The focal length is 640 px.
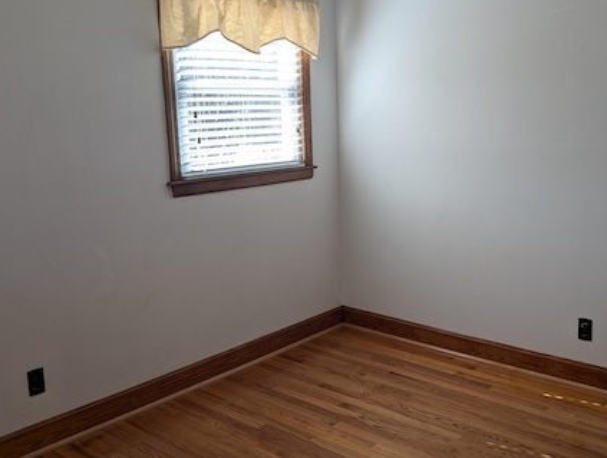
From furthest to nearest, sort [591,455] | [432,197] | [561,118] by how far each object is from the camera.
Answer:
[432,197] > [561,118] > [591,455]

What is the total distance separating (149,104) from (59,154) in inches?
20.3

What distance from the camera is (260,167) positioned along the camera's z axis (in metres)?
3.71

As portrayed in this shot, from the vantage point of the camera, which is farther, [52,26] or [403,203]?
[403,203]

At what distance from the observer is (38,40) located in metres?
2.74

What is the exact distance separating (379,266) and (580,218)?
135 cm

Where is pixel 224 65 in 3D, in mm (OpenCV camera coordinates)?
(-407, -854, 3424)

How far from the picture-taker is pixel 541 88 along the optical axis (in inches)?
126

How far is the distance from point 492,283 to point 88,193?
217 cm

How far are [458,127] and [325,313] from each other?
1512 millimetres

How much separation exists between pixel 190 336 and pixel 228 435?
2.22 feet

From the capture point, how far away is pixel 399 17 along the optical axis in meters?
3.72

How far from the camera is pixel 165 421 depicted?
123 inches

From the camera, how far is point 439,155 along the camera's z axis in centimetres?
368

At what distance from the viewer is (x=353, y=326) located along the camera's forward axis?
432cm

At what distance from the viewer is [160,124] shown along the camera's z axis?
3199 mm

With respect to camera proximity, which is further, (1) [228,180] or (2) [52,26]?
(1) [228,180]

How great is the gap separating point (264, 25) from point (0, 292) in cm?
185

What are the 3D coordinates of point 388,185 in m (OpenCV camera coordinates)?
(0.53, -0.27, 3.97)

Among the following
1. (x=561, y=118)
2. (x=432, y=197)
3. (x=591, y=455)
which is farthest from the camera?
(x=432, y=197)

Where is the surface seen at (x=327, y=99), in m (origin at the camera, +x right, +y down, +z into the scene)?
(0.16, -0.81, 4.07)

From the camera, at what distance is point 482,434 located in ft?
9.33

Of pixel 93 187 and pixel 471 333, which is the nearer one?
pixel 93 187
